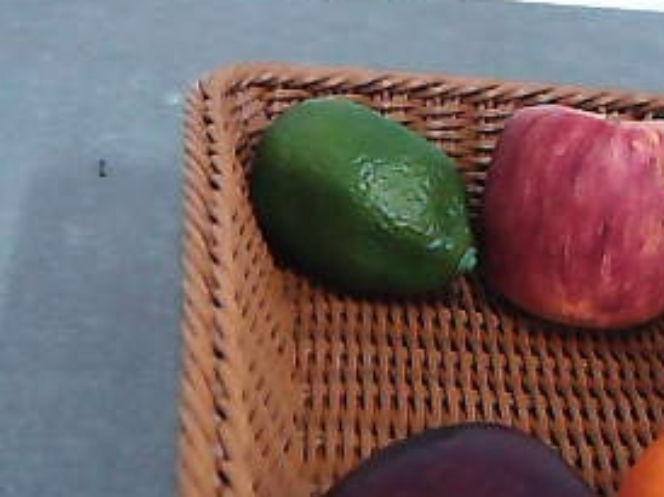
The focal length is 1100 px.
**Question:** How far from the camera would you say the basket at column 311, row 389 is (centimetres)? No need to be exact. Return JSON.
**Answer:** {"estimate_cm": 33}

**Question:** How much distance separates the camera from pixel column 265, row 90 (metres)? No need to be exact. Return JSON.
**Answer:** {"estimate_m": 0.40}

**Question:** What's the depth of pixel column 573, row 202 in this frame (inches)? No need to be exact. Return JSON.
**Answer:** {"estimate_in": 13}

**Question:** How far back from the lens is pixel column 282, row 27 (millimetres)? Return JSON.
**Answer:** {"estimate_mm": 649}

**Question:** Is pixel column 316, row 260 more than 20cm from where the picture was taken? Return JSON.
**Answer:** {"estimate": true}

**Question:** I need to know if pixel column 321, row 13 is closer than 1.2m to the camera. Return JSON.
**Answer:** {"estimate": true}

